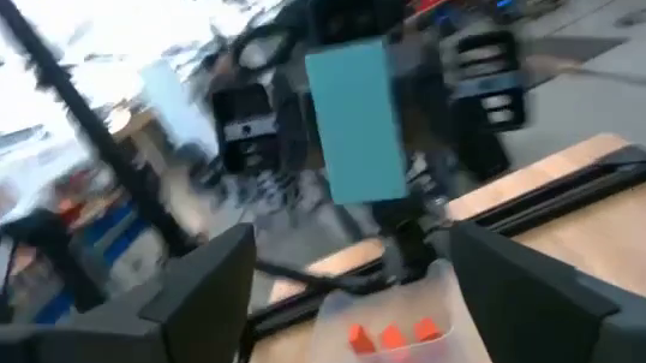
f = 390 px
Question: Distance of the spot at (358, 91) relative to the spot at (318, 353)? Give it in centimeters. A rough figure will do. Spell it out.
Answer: forty-six centimetres

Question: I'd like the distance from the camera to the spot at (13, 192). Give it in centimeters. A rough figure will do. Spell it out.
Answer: four hundred six centimetres

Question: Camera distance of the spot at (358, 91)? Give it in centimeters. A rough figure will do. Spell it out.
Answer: fifteen centimetres

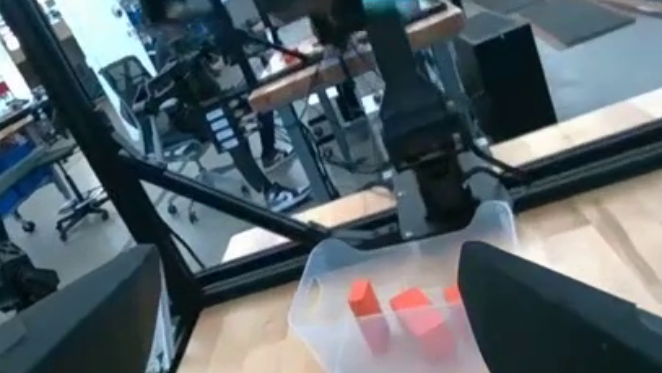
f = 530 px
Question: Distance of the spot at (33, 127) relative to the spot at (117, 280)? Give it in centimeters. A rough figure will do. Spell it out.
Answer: four hundred sixty-one centimetres

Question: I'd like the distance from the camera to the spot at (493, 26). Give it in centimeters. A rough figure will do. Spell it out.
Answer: two hundred fifty-one centimetres

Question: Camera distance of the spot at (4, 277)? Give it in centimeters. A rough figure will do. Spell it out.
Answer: sixty-seven centimetres

